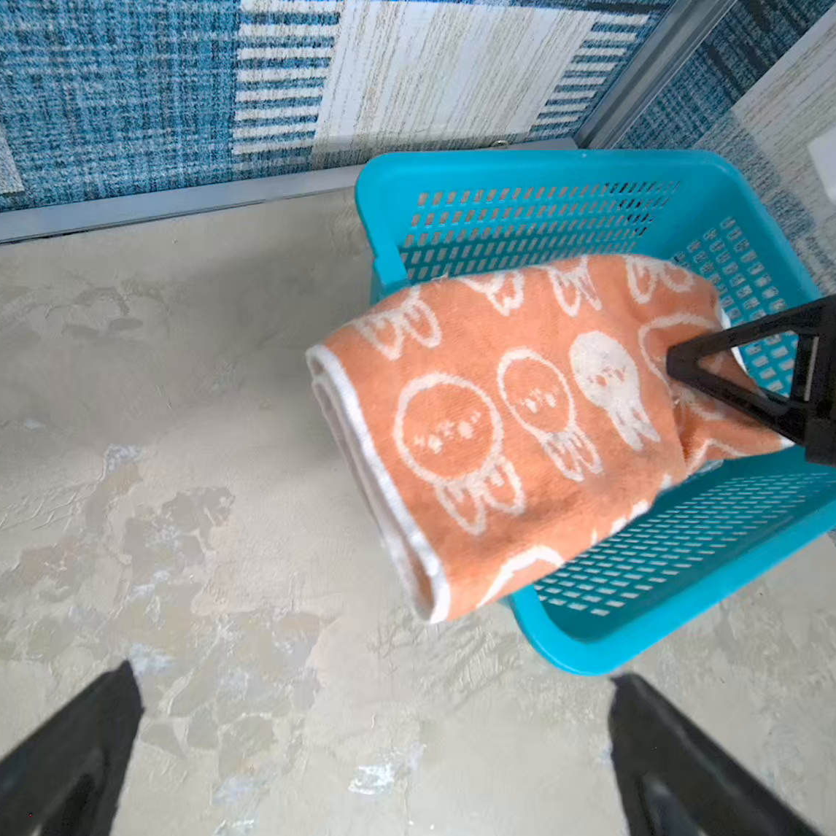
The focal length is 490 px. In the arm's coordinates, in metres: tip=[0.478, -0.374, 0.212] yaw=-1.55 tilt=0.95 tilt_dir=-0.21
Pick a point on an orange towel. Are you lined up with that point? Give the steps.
Orange towel: at (495, 424)
Going straight down, the gripper lands at: (258, 689)
Gap right in the image: about 0.082 m
Gap up in the image: about 0.099 m
Image right, in the arm's axes = (cos(yaw), sin(yaw)) = (cos(-1.55), sin(-1.55)) = (0.021, -1.000)
Image up, in the arm's axes = (-sin(yaw), cos(yaw)) = (1.000, 0.021)
Move = gap right * image right + gap up * image up = 0.082 * (0.021, -1.000) + 0.099 * (1.000, 0.021) = (0.101, -0.080) m
Target = tip + move = (0.478, -0.374) + (0.101, -0.080) = (0.579, -0.454) m
Distance to move = sqrt(0.101^2 + (-0.080)^2) = 0.129 m
Lined up (within 0.02 m)? 0.129 >= 0.02, so no
